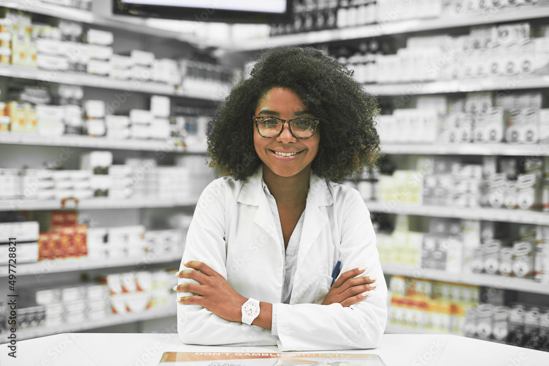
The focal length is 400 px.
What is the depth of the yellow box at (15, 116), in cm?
269.1
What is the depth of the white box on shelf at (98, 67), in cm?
307.0
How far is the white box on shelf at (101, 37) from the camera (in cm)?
306.2
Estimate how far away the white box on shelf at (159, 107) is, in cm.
341.8
